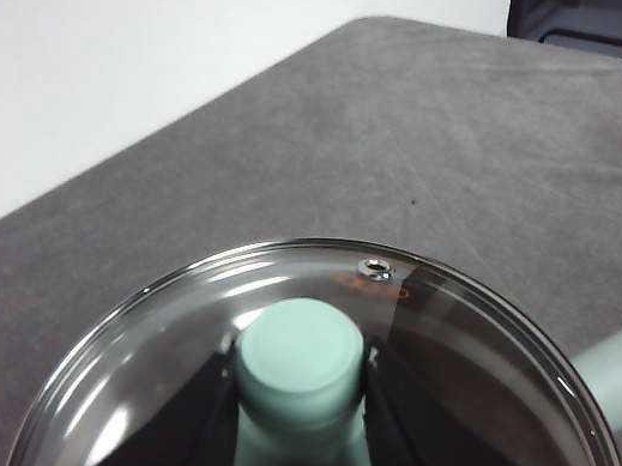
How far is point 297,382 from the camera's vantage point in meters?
0.11

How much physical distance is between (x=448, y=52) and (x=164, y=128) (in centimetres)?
36.5

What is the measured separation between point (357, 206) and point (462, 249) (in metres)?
0.10

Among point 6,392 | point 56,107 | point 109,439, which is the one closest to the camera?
point 109,439

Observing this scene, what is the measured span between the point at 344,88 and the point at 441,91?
10.9 centimetres

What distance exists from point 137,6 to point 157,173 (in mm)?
157

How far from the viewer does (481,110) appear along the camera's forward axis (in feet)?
1.88

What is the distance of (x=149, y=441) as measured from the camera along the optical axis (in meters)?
0.08

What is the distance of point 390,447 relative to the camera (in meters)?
0.09

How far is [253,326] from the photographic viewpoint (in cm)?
12.4

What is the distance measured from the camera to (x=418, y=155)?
0.52m

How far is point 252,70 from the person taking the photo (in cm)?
66.1

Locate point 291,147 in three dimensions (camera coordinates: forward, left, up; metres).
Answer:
(0.537, 0.019, 0.084)

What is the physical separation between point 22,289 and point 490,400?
0.36 m

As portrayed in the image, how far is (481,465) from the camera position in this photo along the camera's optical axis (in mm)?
74

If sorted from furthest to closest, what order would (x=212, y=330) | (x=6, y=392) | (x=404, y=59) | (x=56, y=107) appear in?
(x=404, y=59)
(x=56, y=107)
(x=6, y=392)
(x=212, y=330)

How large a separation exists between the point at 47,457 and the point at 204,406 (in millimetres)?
88

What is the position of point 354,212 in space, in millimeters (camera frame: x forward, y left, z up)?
(458, -36, 17)

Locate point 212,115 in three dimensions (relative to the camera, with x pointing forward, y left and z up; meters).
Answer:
(0.594, 0.108, 0.129)

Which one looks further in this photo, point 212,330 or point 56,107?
point 56,107

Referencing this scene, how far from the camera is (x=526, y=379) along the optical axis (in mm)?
168

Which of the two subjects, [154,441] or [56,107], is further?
[56,107]

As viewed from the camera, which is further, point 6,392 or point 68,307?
point 68,307
